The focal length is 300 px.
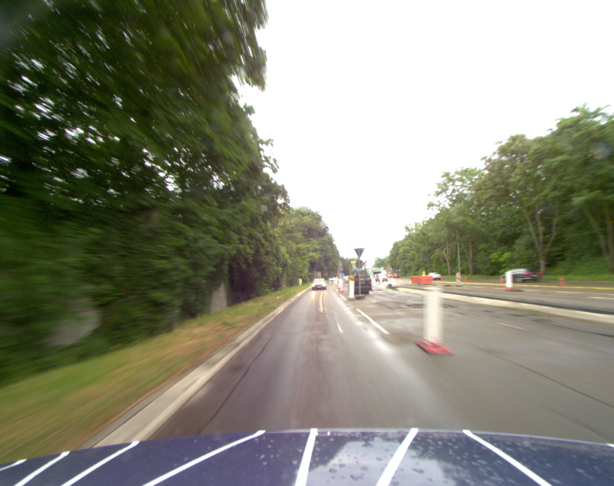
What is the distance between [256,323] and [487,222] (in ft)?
151

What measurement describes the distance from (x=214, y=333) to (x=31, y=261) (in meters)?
4.56

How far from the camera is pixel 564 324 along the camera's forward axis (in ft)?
28.0

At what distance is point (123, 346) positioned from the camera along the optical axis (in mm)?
8193

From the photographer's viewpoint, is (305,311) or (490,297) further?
(490,297)

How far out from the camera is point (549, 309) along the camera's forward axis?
1134cm

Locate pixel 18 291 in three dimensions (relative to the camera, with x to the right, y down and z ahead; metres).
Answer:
(-6.03, 1.05, 6.31)

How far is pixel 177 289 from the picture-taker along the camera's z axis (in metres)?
9.19

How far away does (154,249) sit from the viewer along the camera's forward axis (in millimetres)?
10088

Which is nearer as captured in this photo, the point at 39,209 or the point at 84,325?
the point at 84,325

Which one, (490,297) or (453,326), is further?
(490,297)

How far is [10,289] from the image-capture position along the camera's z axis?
20.4ft

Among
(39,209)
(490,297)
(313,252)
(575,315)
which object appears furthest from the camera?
(313,252)

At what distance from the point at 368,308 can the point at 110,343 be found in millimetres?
10861

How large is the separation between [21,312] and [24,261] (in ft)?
3.78

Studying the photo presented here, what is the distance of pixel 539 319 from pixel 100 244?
14336 mm

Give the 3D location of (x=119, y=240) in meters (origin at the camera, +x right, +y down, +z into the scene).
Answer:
(-5.58, -0.02, 9.13)

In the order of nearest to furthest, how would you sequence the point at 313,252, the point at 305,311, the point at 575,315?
the point at 575,315 < the point at 305,311 < the point at 313,252

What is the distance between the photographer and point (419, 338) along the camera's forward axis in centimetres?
743

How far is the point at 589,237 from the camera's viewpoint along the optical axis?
1063 inches

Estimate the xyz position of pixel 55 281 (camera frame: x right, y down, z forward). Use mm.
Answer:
(-6253, 998, 7518)

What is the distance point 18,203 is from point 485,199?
118 feet

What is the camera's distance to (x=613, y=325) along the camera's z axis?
8.10 m
